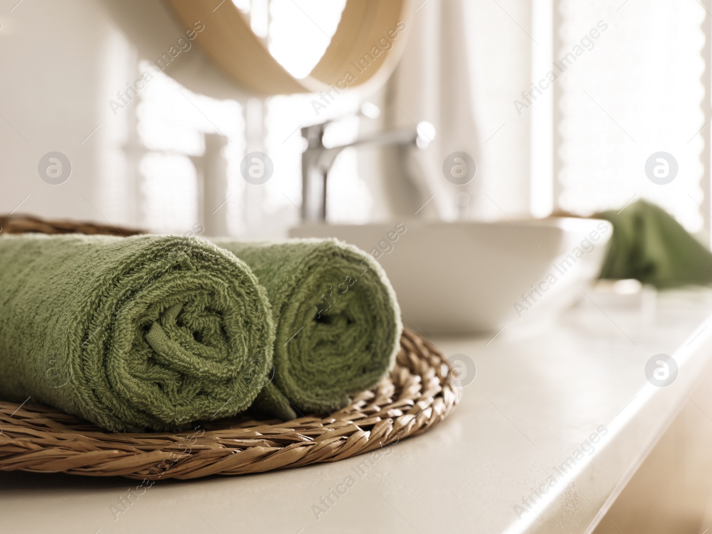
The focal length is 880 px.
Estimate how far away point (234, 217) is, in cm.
104.6
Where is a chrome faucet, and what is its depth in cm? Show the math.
Position in the image: (328, 155)
Edges: (303, 181), (426, 121)
Span in pixels = sqrt((426 - 303)^2 + (181 - 121)^2) = 137 px
Actual span ≈ 17.3 cm
Depth = focal length * actual span / span in pixels = 880 * 17.3 / 137 = 111.1 cm
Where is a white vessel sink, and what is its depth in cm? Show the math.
Position in the image: (478, 266)
Edges: (289, 234), (599, 268)
Span in pixels = sqrt((599 - 289)^2 + (268 - 234)^2) = 312 px
Actual span ≈ 32.9 cm
Depth = focal length * actual span / span in pixels = 880 * 32.9 / 312 = 92.8 cm
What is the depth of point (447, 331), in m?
0.971
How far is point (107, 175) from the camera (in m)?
0.896
